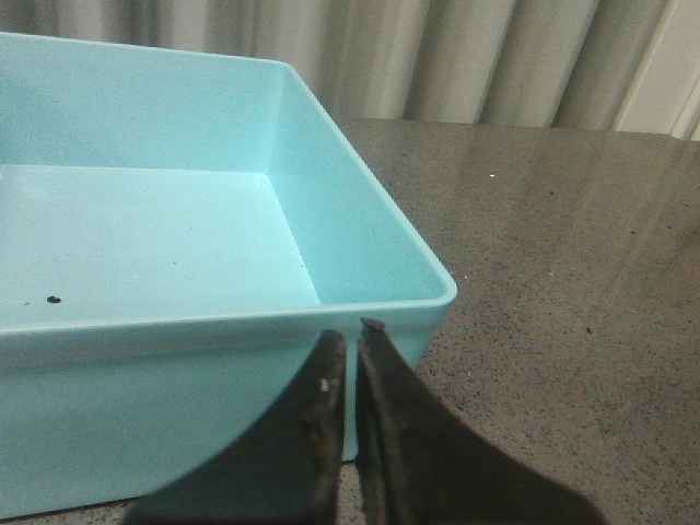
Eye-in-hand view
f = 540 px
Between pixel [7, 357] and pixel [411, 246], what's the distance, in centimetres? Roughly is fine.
About 15 centimetres.

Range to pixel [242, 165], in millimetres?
About 460 millimetres.

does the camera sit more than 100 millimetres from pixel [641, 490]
Yes.

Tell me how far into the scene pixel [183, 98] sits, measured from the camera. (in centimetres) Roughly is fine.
About 42 centimetres.

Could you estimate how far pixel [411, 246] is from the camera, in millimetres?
About 237 millimetres.

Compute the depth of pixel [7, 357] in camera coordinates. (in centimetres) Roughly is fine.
About 16 centimetres.

